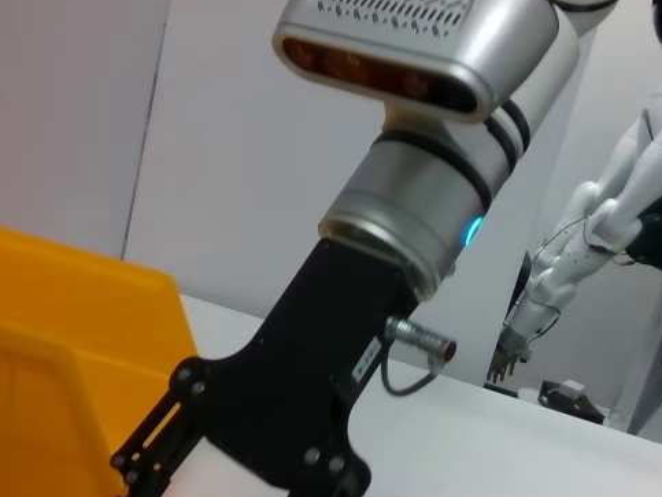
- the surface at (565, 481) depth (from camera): 64.8 centimeters
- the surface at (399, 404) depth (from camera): 71.2 centimeters
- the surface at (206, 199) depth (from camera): 85.7 centimeters
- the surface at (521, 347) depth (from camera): 205.6 centimeters
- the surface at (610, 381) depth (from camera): 262.1 centimeters
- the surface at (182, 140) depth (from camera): 84.7 centimeters
